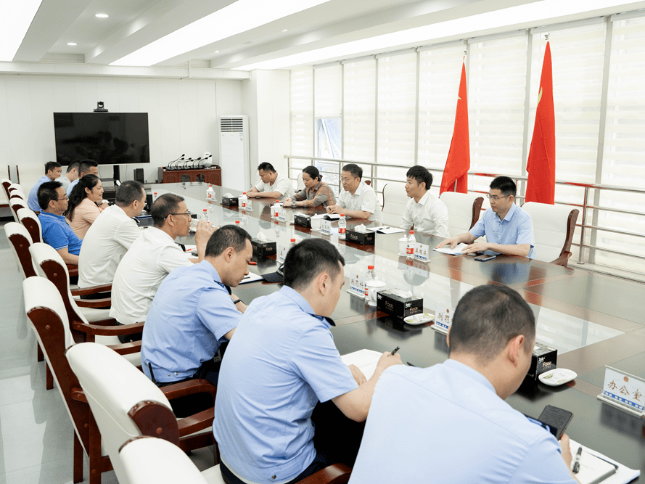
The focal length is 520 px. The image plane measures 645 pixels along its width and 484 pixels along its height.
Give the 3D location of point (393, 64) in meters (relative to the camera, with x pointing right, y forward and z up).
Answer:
(1.15, 8.46, 2.88)

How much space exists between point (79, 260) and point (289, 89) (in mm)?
8171

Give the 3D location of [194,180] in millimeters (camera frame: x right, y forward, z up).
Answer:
(-2679, 10932, 1286)

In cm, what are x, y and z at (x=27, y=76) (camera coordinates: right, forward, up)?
(-533, 950, 300)

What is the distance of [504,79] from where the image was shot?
6.72 meters

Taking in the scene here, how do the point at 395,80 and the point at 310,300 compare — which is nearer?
the point at 310,300

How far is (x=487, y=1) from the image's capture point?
16.2 feet

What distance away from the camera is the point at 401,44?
7.65 meters

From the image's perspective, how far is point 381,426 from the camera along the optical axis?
3.63 feet

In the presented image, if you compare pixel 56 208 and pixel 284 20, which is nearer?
pixel 56 208

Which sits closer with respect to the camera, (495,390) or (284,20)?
(495,390)

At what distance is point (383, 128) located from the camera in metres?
8.82

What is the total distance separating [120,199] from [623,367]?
333cm

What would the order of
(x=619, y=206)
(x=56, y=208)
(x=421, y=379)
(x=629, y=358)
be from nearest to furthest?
(x=421, y=379), (x=629, y=358), (x=56, y=208), (x=619, y=206)

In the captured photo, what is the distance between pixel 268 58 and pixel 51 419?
7.39 metres

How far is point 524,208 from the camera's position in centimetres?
435

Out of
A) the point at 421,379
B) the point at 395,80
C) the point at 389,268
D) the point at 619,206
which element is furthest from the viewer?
the point at 395,80

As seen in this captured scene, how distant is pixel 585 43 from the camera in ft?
19.1

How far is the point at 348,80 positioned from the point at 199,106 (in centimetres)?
347

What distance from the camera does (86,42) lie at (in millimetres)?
8243

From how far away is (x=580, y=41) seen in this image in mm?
5868

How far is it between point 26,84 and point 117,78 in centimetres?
159

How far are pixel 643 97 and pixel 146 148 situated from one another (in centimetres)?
848
